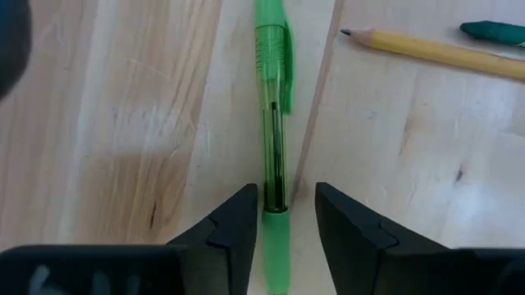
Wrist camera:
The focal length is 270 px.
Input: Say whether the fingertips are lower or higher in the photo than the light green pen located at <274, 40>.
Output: Lower.
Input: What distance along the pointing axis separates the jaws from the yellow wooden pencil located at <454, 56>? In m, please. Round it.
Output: 0.02 meters.
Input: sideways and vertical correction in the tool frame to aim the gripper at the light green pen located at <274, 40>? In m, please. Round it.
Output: Left by 0.01 meters, up by 0.06 meters.
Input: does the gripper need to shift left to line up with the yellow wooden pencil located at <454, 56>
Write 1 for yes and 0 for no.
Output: 0
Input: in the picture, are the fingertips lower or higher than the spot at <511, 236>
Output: Higher.
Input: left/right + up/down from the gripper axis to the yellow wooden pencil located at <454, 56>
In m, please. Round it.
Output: Right by 0.07 meters, up by 0.05 meters.
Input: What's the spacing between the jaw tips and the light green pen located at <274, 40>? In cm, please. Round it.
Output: 6 centimeters.
